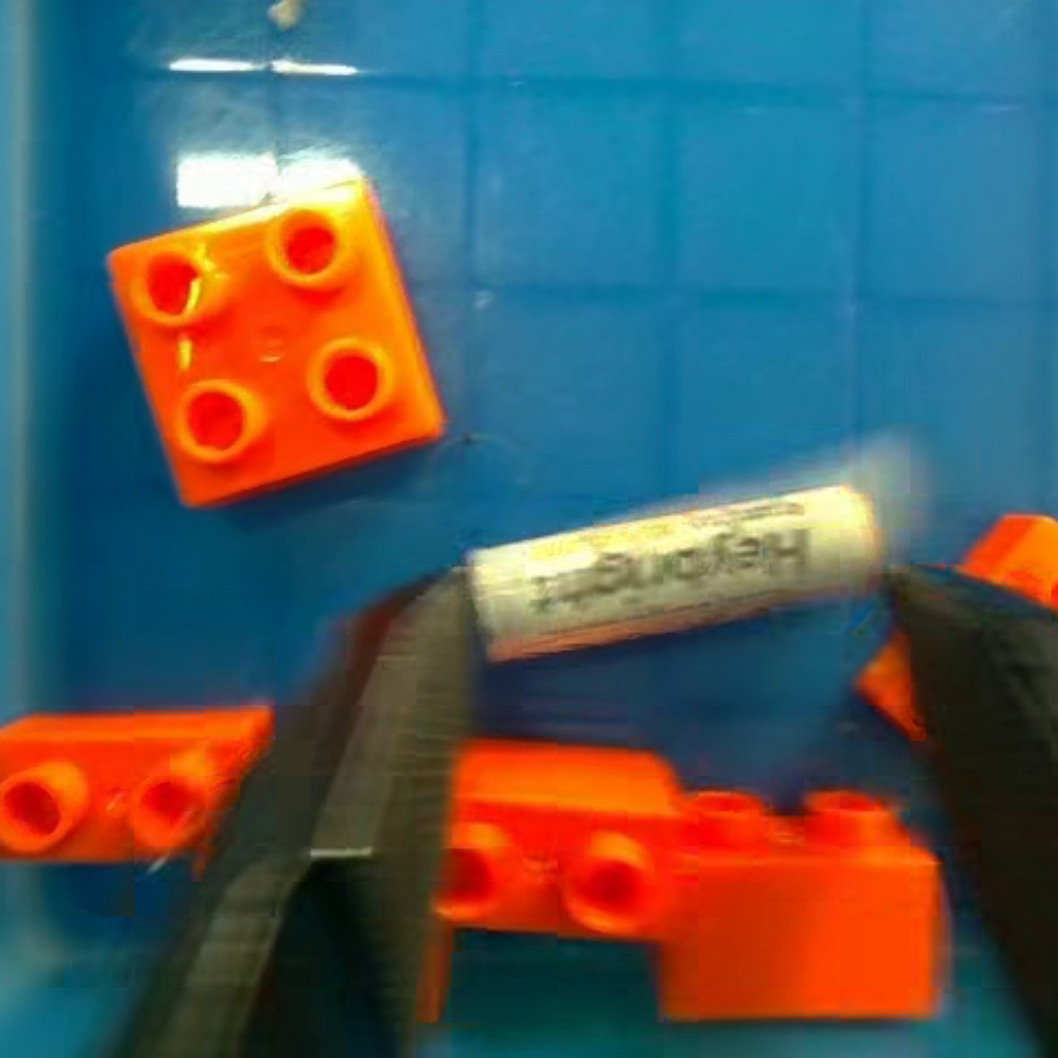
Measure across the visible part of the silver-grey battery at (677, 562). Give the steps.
Real span: about 1.4 cm
Opposite edges: (668, 515), (689, 626)
Span in the image = sqrt((689 - 668)^2 + (626 - 515)^2) = 113 px
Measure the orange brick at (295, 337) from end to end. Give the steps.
Real span: about 3.3 cm
Opposite edges: (143, 383), (407, 304)
Span in the image = sqrt((407 - 143)^2 + (383 - 304)^2) = 276 px
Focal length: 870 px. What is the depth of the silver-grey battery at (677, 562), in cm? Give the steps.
Depth = focal length * real span / span in the image = 870 * 1.4 / 113 = 10.8 cm
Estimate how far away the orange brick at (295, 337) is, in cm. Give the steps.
Depth = focal length * real span / span in the image = 870 * 3.3 / 276 = 10.4 cm
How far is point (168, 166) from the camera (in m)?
0.11
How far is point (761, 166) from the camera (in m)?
0.12
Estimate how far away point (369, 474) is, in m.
0.12
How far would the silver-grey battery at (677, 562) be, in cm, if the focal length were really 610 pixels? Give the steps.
Depth = focal length * real span / span in the image = 610 * 1.4 / 113 = 7.6 cm
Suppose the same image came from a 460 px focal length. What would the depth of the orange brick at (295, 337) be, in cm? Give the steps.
Depth = focal length * real span / span in the image = 460 * 3.3 / 276 = 5.5 cm
